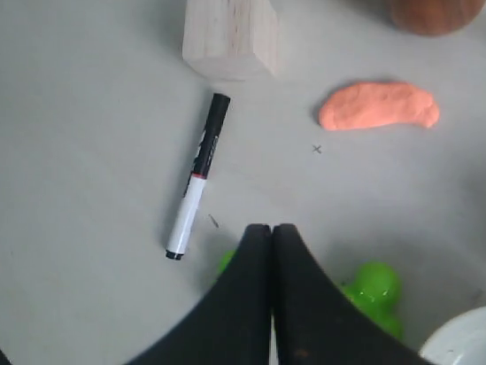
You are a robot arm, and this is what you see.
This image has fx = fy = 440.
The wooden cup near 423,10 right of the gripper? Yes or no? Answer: yes
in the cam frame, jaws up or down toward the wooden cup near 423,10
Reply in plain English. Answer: Head up to aim at the wooden cup near 423,10.
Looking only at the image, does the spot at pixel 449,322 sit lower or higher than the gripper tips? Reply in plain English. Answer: In the image, the spot at pixel 449,322 appears lower than the gripper tips.
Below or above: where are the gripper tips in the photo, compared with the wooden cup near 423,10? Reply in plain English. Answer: In the photo, the gripper tips are below the wooden cup near 423,10.
